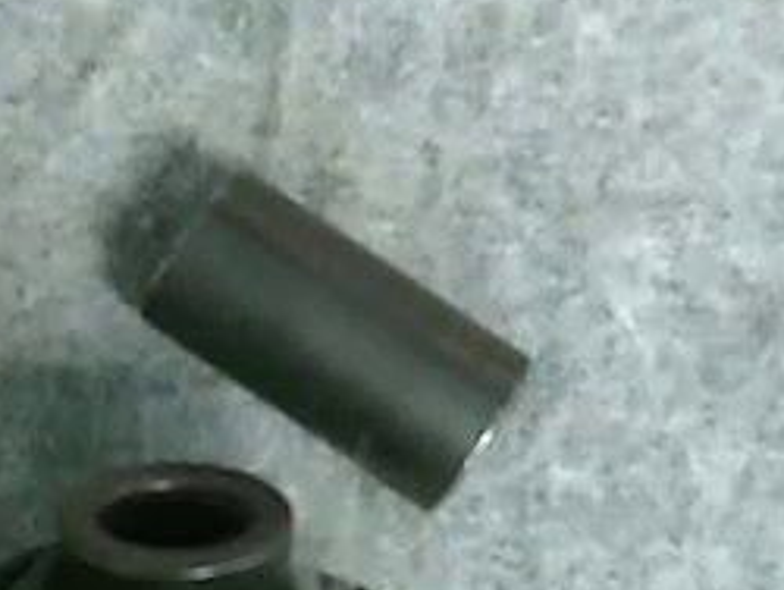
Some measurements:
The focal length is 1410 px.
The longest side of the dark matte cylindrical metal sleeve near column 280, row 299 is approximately 3 cm.
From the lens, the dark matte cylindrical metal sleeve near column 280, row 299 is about 13 cm away.
